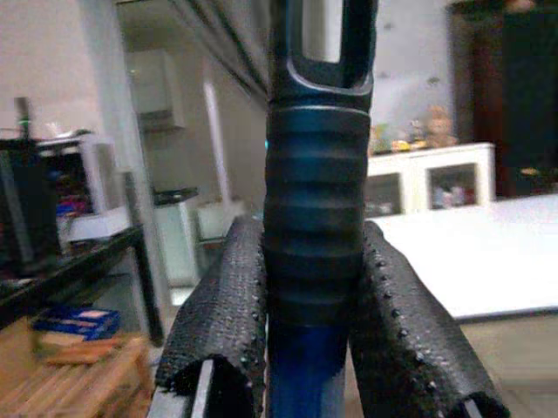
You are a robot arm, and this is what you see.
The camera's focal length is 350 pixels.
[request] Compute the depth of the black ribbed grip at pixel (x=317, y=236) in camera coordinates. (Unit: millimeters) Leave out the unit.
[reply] 73
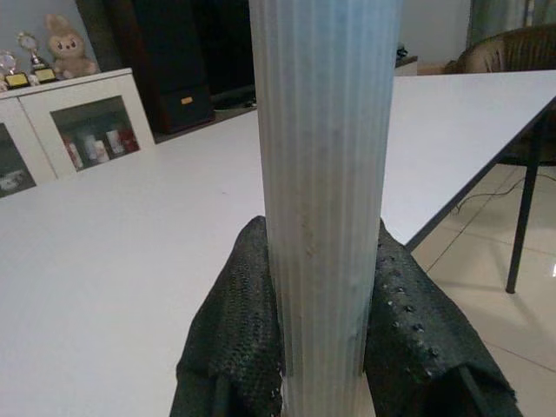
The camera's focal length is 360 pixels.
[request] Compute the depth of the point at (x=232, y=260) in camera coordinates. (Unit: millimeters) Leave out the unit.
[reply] 76
